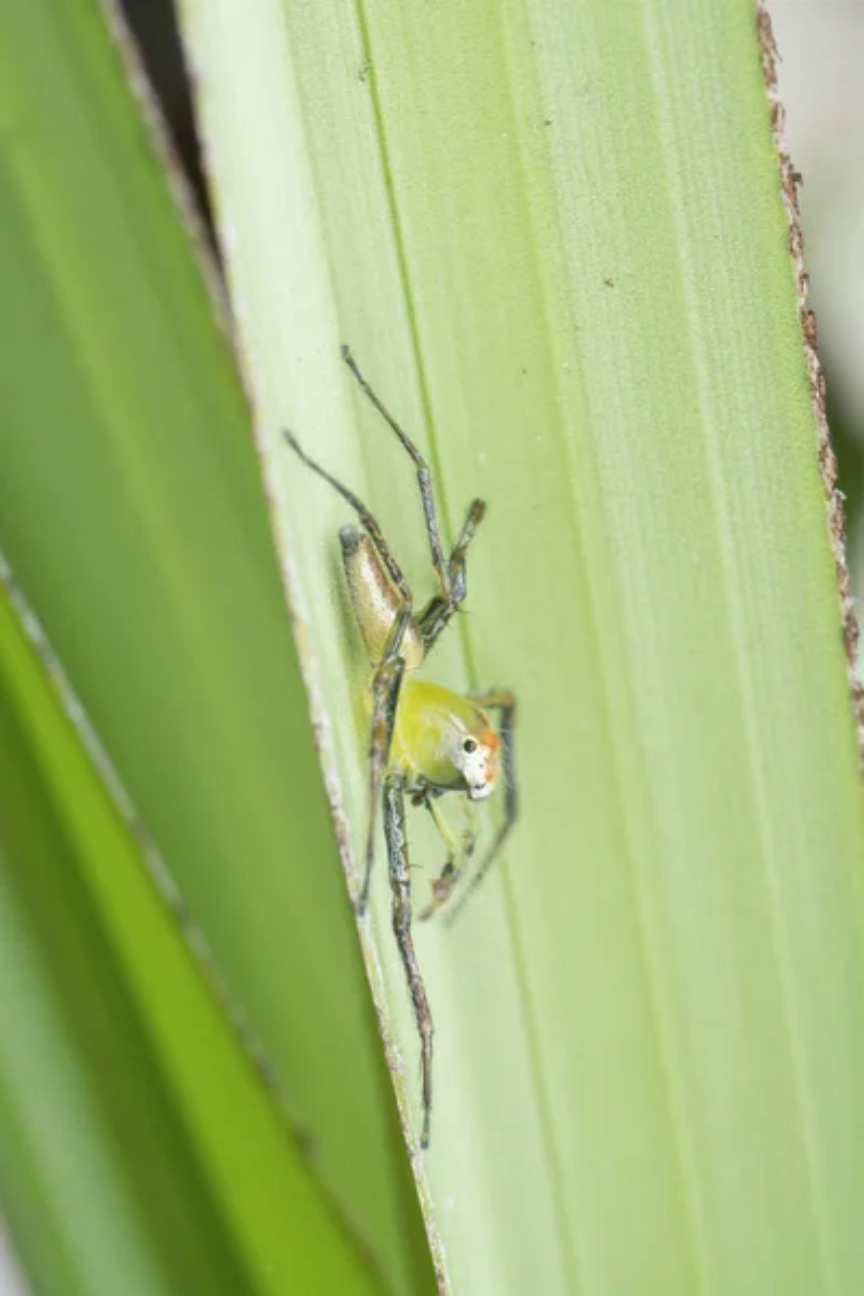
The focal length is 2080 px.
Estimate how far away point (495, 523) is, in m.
0.052
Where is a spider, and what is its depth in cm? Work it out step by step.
Position in the image: (422, 716)
Edge pixels: (344, 346), (428, 1143)
Size in pixels = √((428 − 344)² + (1143 − 346)²) = 801 px
Actual size ≈ 2.2 cm
Depth = focal length × actual size ÷ size in pixels = 2080 × 2.2 ÷ 801 = 5.7 cm
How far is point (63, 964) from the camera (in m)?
0.054
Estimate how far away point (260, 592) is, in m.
0.061
